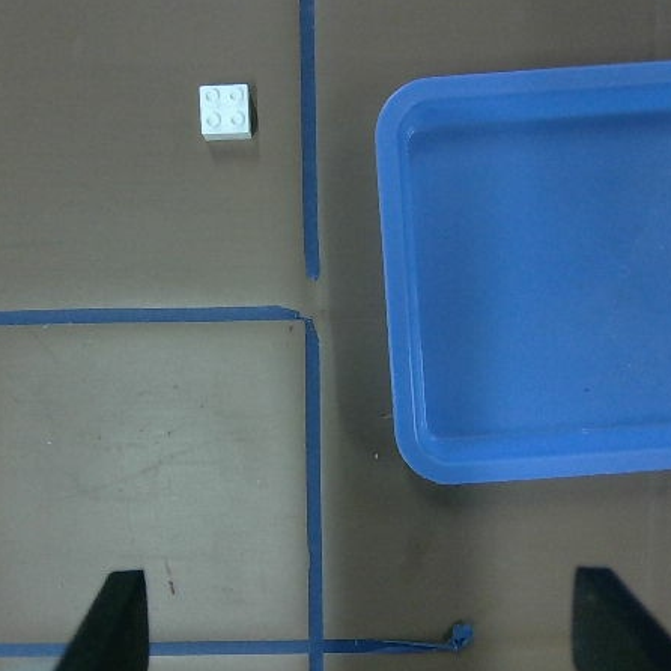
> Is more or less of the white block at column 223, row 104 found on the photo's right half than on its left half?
Less.
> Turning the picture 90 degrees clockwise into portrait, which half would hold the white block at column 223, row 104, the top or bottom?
Top.
